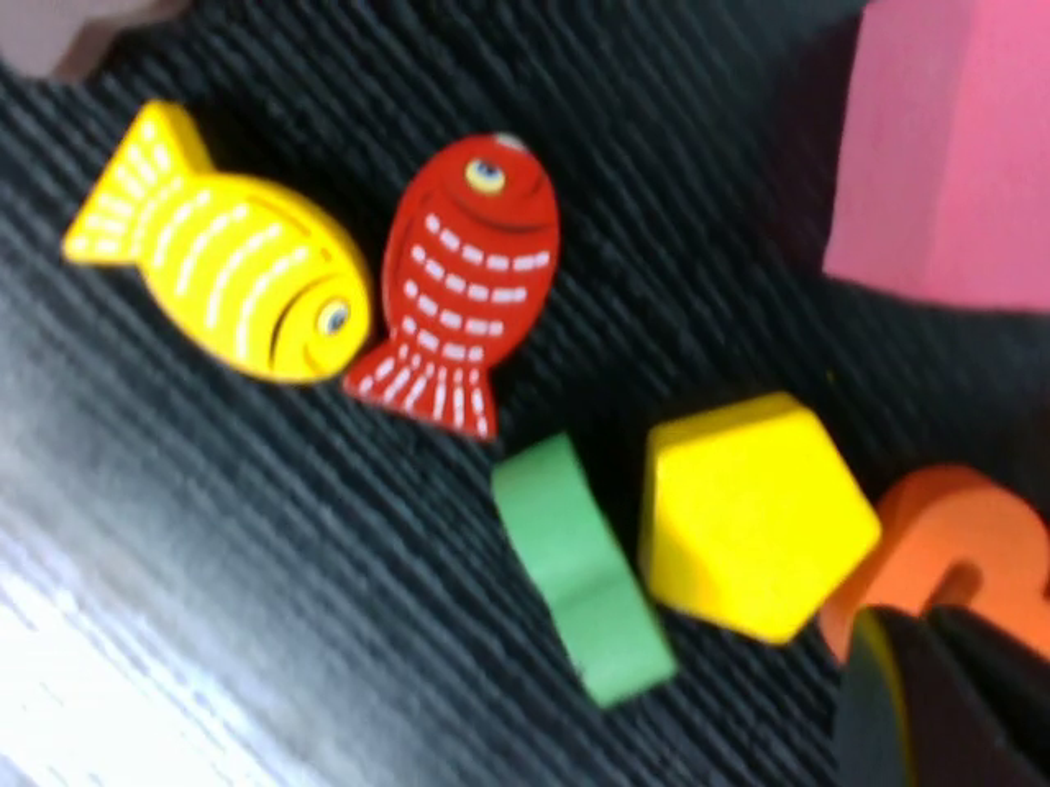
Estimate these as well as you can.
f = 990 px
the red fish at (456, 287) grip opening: 2.3 cm
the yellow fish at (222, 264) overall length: 4.0 cm
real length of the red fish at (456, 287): 4.1 cm
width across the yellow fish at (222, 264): 2.4 cm
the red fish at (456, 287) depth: 13.8 cm
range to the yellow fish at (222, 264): 13.5 cm
